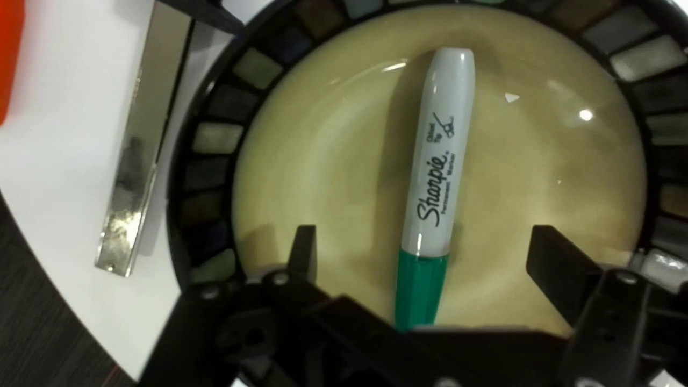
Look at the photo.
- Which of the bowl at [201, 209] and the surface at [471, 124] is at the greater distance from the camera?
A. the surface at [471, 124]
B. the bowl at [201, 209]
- A
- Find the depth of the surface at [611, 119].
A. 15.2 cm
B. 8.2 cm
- A
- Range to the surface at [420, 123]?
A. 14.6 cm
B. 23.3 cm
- A
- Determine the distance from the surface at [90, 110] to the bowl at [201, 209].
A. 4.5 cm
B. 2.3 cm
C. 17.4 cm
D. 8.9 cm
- D
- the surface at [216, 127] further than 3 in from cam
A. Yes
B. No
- A
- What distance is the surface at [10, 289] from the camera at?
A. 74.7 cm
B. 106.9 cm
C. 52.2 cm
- B
